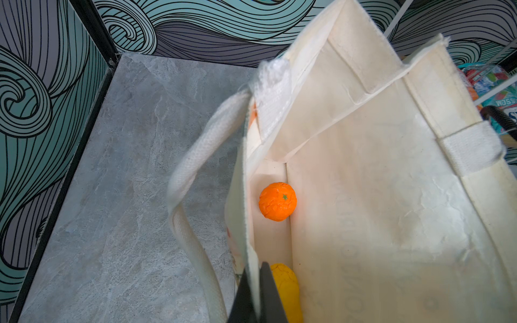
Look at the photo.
[request] In the real world, how wide is the orange at column 277, row 201?
A) 7.1 cm B) 10.7 cm C) 16.0 cm D) 24.1 cm
[reply] A)
[request] distance the orange at column 277, row 201 and the yellow fruit at column 286, row 281
A) 11.7 cm B) 5.4 cm
[reply] A)
